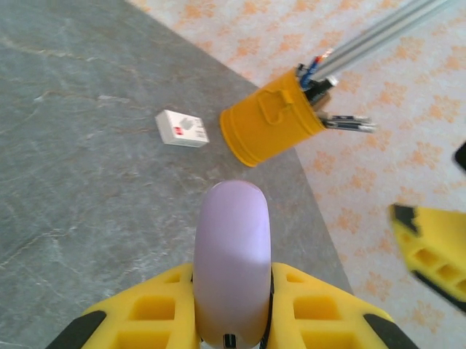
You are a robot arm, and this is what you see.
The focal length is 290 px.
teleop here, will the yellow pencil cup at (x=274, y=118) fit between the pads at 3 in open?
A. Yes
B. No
B

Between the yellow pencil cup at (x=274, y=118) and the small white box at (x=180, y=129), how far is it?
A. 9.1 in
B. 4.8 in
B

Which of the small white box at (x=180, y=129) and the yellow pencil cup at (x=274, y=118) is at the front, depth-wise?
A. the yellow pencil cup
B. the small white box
B

